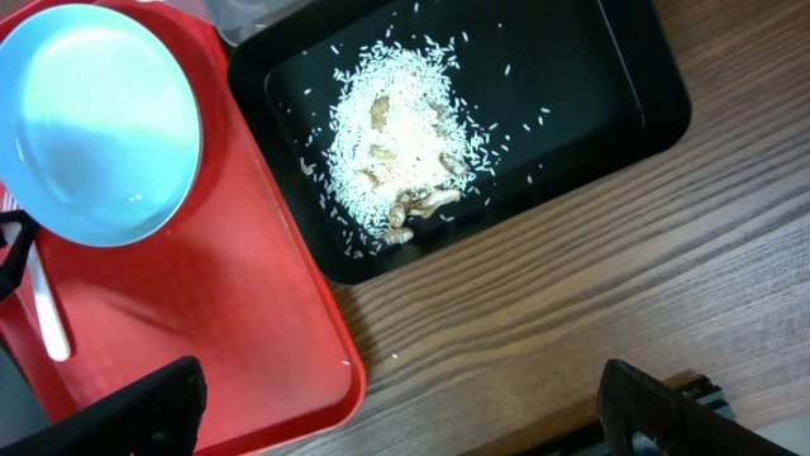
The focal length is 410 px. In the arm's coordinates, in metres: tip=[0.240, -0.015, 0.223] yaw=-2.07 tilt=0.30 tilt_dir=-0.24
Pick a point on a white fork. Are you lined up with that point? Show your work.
White fork: at (57, 346)
Spot straight below the gripper: (426, 230)
Offset right in the image ≈ -0.334 m
Offset up in the image ≈ -0.112 m
Image right, in the arm's axes = (cos(yaw), sin(yaw)) = (cos(-2.07), sin(-2.07)) = (-0.479, -0.878)
Image up, in the arm's axes = (-sin(yaw), cos(yaw)) = (0.878, -0.479)
Move = offset right * image right + offset up * image up = -0.334 * (-0.479, -0.878) + (-0.112) * (0.878, -0.479) = (0.062, 0.347) m
Goal = tip + move = (0.240, -0.015) + (0.062, 0.347) = (0.302, 0.332) m
Distance to move = sqrt(0.062^2 + 0.347^2) = 0.352 m
Lined up (within 0.02 m)? 0.352 >= 0.02, so no
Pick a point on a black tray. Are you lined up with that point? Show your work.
Black tray: at (584, 48)
Spot straight below the gripper: (426, 230)
Offset right in the image ≈ 0.111 m
Offset up in the image ≈ 0.132 m
Image right, in the arm's axes = (cos(yaw), sin(yaw)) = (cos(-2.07), sin(-2.07)) = (-0.479, -0.878)
Image up, in the arm's axes = (-sin(yaw), cos(yaw)) = (0.878, -0.479)
Move = offset right * image right + offset up * image up = 0.111 * (-0.479, -0.878) + 0.132 * (0.878, -0.479) = (0.063, -0.161) m
Goal = tip + move = (0.240, -0.015) + (0.063, -0.161) = (0.303, -0.176) m
Distance to move = sqrt(0.063^2 + (-0.161)^2) = 0.173 m
Lined up (within 0.02 m)? 0.173 >= 0.02, so no
